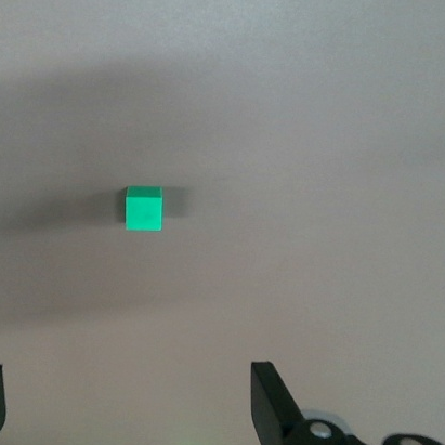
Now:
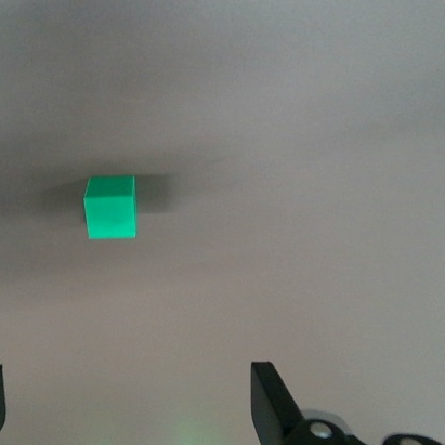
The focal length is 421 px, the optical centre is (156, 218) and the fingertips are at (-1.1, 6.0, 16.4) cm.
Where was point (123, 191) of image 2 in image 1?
[154, 194]
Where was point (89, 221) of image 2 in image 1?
[127, 215]
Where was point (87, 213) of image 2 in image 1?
[126, 209]
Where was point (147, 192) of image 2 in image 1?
[170, 200]
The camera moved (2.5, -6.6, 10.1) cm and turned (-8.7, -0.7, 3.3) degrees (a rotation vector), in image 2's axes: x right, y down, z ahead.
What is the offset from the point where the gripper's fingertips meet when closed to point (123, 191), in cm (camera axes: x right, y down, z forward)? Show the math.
Same point in image 1: (154, 194)
Lens distortion: small
Without the rotation = (154, 194) rotated by (8.7, 0.7, -3.3) degrees = (156, 129)
Shift in y = 129 - 191 = -62 px
Pixels from centre = 129 - 218 = -89 px
Depth = (focal length × move down - pixels from centre × move ahead) / shift = (421 × (-6.6) - (-89) × 10.1) / (-62) = (-2778.6 - (-898.9)) / (-62) = -1879.7 / (-62) = 30.3 cm
Right of the camera = (x - centre x) × depth / focal length = (123 - 156) × 30.3 / 421 = -2.4 cm
Down from the camera = (y - centre y) × depth / focal length = (191 - 218) × 30.3 / 421 = -1.9 cm
Offset = (right, down, depth) - fingertips = (-2.4, -1.9, 30.3) - (-1.1, 6.0, 16.4) = (-1.3, -7.9, 13.9) cm
If I closed now, would that point be between the fingertips? no
